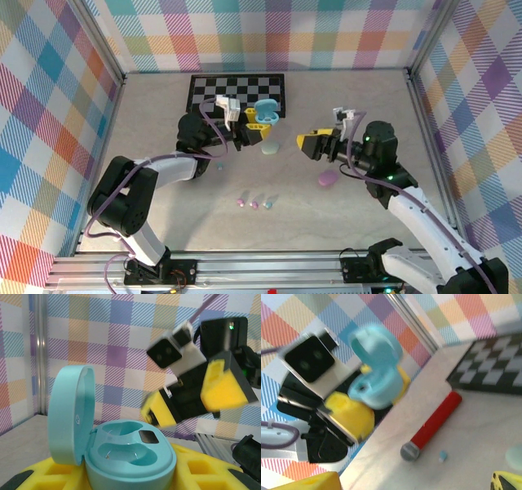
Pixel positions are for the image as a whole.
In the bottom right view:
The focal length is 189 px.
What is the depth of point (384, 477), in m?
0.549
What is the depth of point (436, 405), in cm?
60.1
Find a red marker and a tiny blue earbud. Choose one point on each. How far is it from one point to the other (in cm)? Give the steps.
Red marker: pixel (433, 421), depth ≈ 50.7 cm
Tiny blue earbud: pixel (442, 456), depth ≈ 44.0 cm
Difference in the image plane ≈ 7.9 cm
Depth difference = 50.7 − 44.0 = 6.7 cm
Distance = √(difference in the image plane² + depth difference²) = √(7.9² + 6.7²) = 10.4 cm
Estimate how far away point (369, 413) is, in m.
0.164
